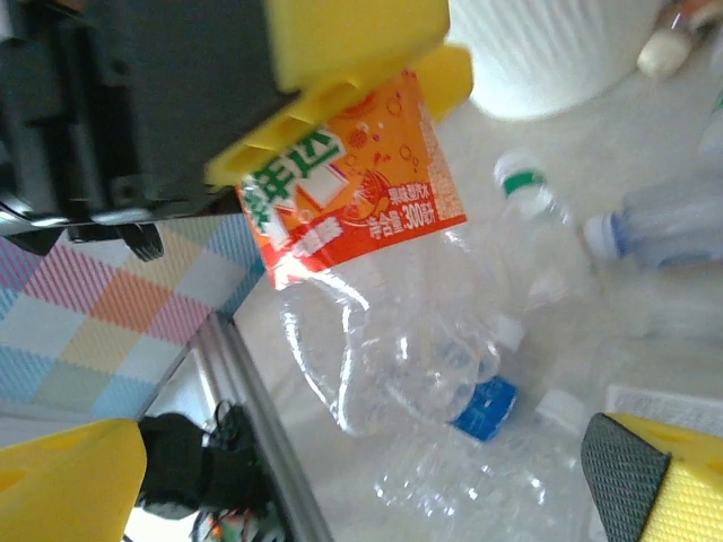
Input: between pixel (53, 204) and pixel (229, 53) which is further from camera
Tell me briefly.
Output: For pixel (53, 204) versus pixel (229, 53), the deeper object is pixel (53, 204).
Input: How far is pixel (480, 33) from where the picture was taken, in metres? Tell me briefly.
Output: The z-distance from the camera to pixel (480, 33) is 0.365 m.
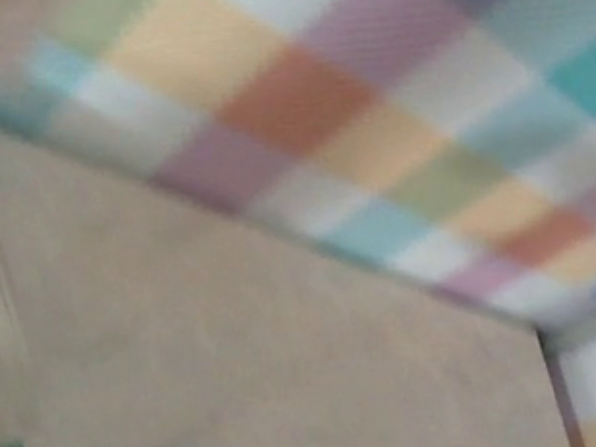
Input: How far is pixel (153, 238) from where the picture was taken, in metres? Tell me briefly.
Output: The z-distance from the camera to pixel (153, 238) is 0.573 m.
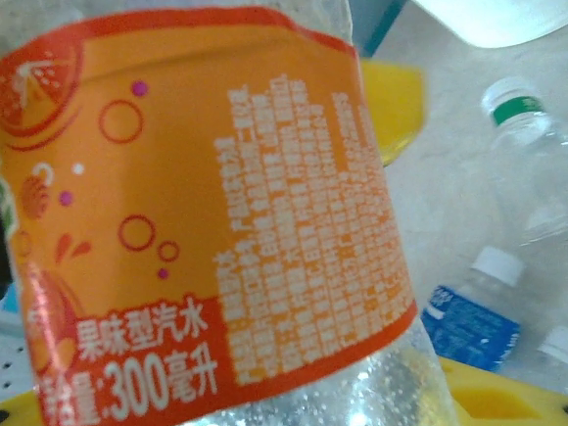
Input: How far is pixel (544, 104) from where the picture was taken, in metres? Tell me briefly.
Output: The z-distance from the camera to pixel (544, 104) is 0.341 m.
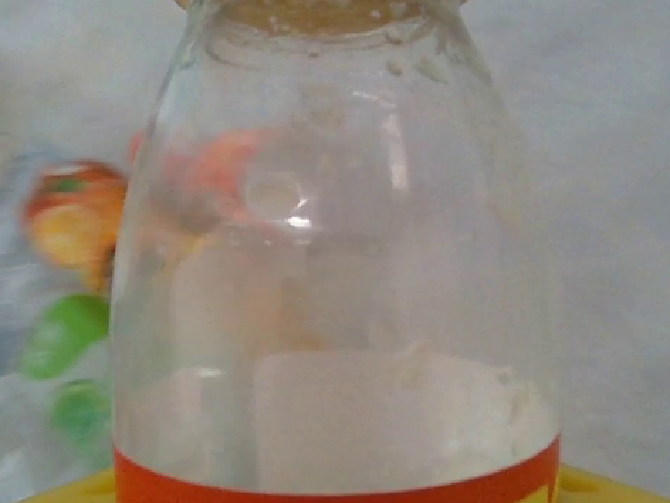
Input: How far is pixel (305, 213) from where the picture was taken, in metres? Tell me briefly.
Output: The z-distance from the camera to pixel (305, 213) is 0.066 m.
